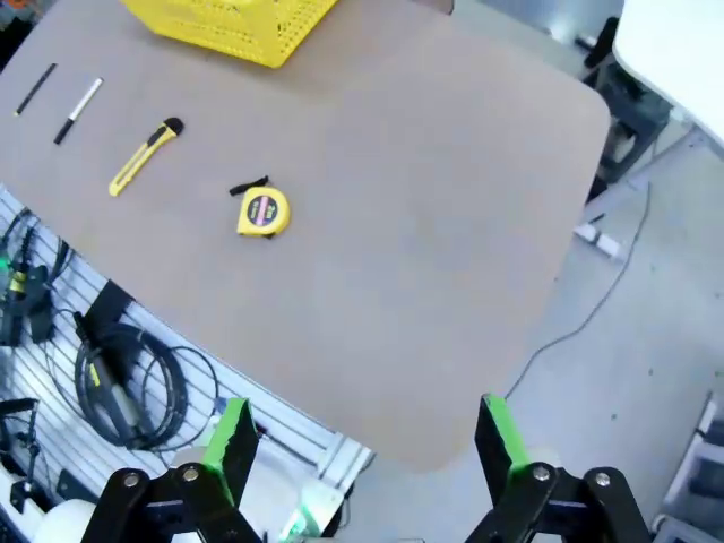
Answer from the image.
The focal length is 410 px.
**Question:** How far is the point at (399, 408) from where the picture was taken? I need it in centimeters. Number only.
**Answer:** 45.6

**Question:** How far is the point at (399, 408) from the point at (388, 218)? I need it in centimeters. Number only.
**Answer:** 22.4

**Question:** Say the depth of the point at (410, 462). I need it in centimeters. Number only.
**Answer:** 44.8

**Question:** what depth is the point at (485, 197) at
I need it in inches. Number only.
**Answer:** 19.3

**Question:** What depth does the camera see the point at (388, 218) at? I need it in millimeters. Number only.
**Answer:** 489

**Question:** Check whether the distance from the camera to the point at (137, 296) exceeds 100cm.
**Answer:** No

